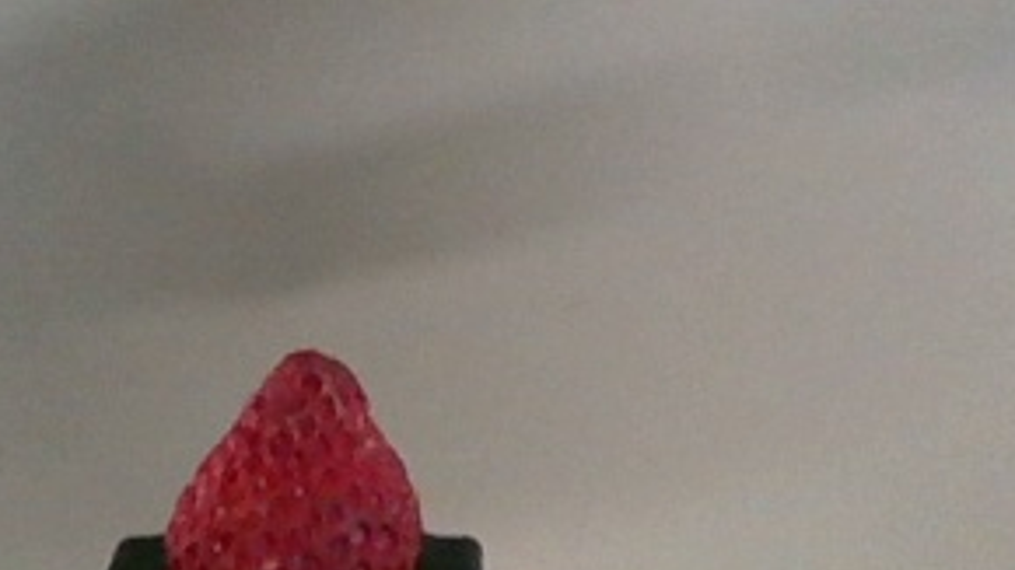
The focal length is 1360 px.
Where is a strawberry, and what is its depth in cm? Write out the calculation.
Pixel: (295, 529)
Edge pixels: (173, 517), (418, 517)
Apparent size = 418 − 173 = 245 px
Physical size ≈ 2.7 cm
Distance from the camera = focal length × physical size ÷ apparent size = 1360 × 2.7 ÷ 245 = 15.0 cm
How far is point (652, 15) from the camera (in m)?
0.25
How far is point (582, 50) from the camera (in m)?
0.25
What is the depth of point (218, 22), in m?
0.25
